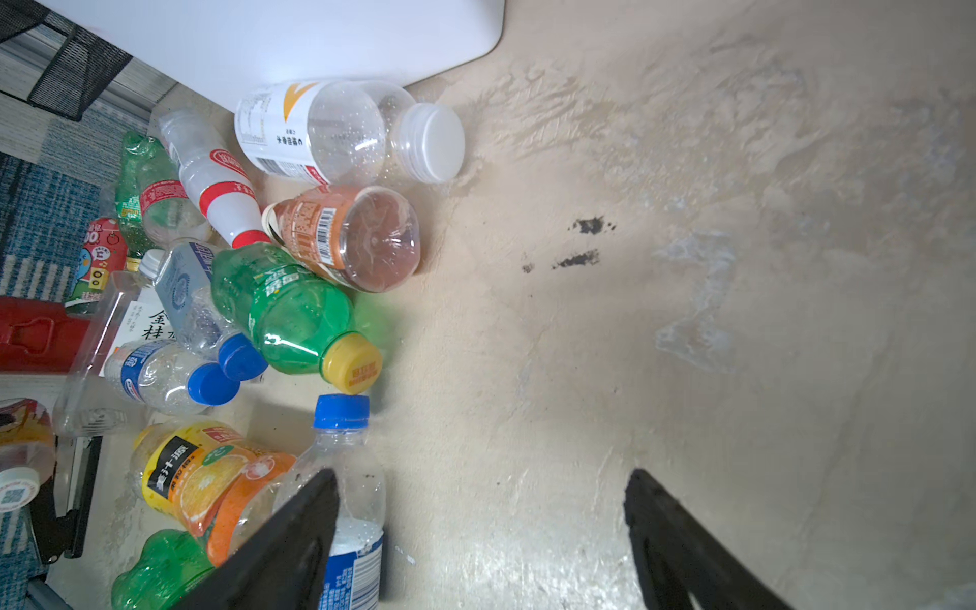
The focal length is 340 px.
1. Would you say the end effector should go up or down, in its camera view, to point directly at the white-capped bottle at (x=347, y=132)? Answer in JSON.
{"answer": "up"}
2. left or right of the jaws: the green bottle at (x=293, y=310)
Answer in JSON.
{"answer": "left"}
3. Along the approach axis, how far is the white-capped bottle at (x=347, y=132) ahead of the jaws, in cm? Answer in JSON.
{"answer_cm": 17.4}
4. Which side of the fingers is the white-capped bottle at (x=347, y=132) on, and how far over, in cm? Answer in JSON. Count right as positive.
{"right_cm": -8.7}
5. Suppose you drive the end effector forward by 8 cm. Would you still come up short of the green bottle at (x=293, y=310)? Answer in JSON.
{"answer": true}
